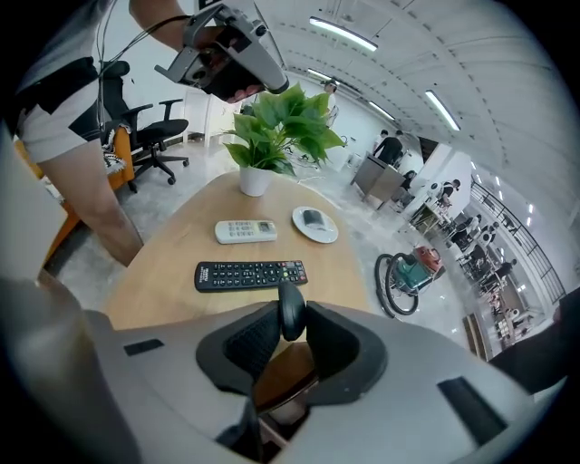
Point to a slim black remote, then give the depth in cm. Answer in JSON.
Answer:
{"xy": [290, 311], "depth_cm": 9.4}

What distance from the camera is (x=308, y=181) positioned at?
1.935 m

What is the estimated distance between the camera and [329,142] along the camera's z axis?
0.981ft

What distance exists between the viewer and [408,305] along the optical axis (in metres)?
0.941

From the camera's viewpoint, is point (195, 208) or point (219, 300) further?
point (195, 208)

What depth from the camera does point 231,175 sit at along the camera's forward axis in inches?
17.60

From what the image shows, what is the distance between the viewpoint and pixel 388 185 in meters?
1.955

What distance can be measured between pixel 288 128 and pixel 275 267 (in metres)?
0.286

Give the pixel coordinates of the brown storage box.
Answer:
[282,367]

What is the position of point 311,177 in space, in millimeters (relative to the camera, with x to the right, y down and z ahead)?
(314, -912, 2125)

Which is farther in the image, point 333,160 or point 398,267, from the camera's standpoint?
point 333,160

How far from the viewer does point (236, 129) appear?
248mm

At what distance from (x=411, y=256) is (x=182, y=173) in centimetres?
226.3

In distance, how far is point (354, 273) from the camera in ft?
1.108

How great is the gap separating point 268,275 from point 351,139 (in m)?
6.202

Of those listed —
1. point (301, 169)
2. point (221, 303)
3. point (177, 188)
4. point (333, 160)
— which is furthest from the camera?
point (333, 160)

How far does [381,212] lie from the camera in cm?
233.8

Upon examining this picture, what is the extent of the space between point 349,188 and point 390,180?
81.7 centimetres

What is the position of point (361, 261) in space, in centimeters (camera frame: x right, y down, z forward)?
(61.4, 25.3, 112.9)
